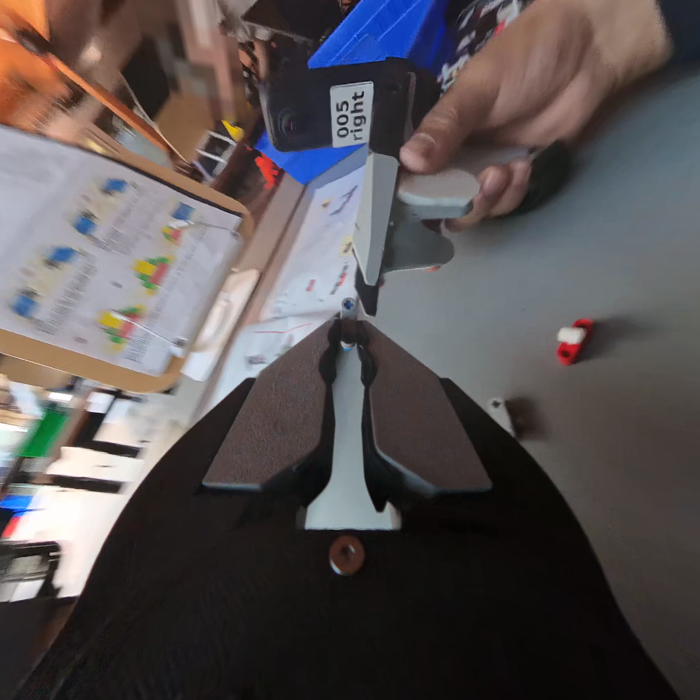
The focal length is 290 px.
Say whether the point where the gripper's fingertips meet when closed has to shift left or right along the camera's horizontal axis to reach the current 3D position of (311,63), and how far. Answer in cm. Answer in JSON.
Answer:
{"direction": "left", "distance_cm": 7.3}

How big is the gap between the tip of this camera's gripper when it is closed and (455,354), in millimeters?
85

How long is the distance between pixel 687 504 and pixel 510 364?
8.4 cm

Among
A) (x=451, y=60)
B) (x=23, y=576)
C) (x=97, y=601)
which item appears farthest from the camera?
(x=23, y=576)

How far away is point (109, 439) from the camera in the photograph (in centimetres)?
196.8

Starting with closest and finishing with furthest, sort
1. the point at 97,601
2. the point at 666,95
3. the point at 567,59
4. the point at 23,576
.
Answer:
the point at 97,601 → the point at 567,59 → the point at 666,95 → the point at 23,576

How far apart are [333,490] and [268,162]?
2.702 meters

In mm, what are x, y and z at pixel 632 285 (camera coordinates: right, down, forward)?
(140, -32, 146)

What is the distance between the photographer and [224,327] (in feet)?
1.742

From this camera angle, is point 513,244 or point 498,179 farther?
point 513,244

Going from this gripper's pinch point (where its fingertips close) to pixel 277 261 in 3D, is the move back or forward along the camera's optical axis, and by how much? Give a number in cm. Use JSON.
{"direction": "forward", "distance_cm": 35.0}

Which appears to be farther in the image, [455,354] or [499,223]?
[499,223]

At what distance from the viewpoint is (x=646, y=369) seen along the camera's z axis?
0.422 ft

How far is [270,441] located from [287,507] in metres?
0.016

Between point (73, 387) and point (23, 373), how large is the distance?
0.277 m

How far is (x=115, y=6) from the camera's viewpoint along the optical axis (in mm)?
4249

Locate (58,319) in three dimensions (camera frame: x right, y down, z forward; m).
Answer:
(-0.373, -0.039, 0.375)

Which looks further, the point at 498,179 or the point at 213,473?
the point at 498,179

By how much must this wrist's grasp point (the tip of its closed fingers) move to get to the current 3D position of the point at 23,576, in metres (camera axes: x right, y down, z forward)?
(-1.816, 1.272, 1.480)

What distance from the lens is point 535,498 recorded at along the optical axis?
6.2 centimetres

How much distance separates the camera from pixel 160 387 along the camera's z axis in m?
0.390

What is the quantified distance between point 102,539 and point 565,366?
334.7cm

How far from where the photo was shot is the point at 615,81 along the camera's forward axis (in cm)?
16.4

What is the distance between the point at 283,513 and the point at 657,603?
0.448 ft

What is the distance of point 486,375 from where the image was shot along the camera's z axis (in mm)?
175

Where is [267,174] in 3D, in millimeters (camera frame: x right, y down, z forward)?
(-685, -1467, 2448)

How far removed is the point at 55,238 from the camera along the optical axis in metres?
0.400
